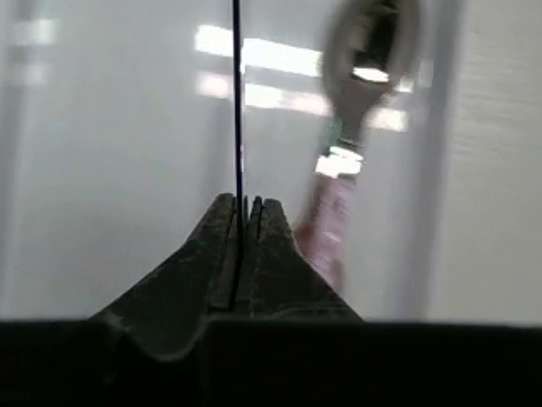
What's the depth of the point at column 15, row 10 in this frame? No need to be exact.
About 12 in.

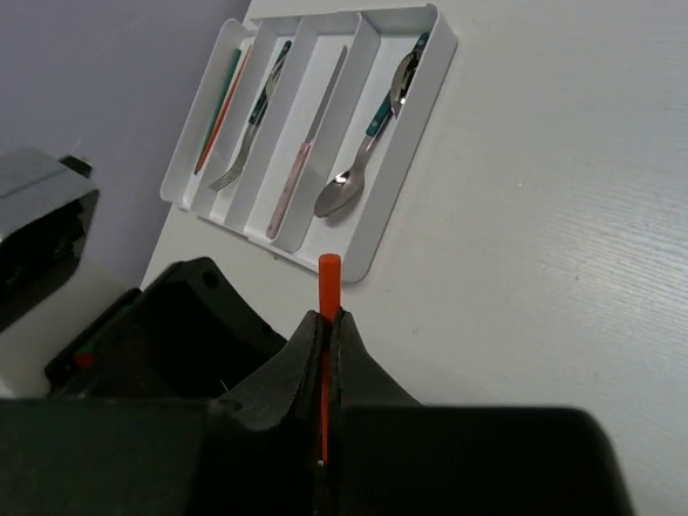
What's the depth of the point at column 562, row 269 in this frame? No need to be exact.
About 13 in.

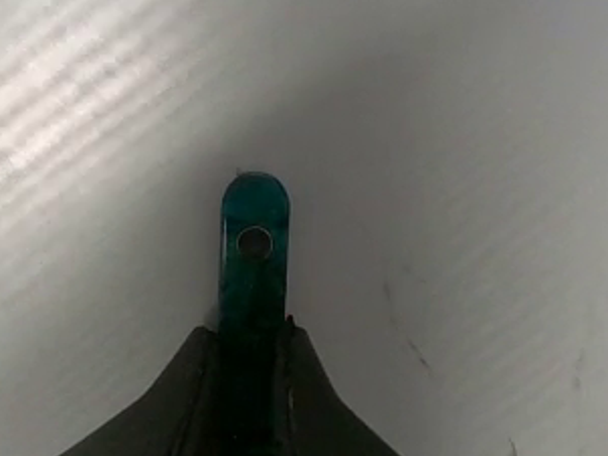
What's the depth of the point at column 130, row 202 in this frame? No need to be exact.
About 5 in.

